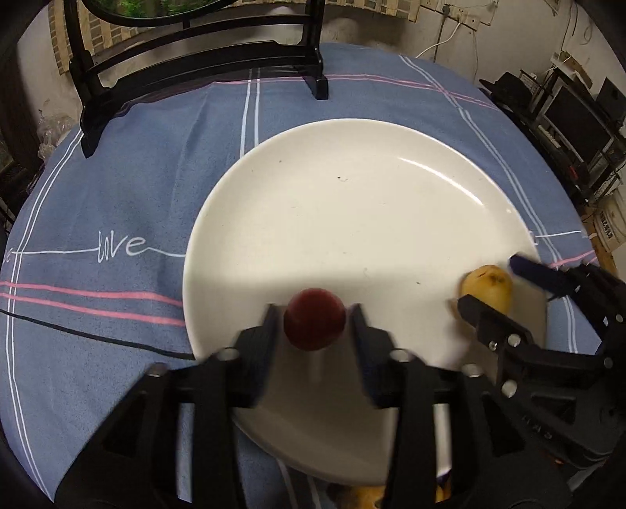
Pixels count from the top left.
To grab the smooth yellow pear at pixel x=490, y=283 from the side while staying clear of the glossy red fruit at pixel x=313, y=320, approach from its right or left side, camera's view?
right
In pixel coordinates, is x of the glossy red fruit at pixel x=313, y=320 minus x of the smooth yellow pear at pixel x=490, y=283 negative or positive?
negative
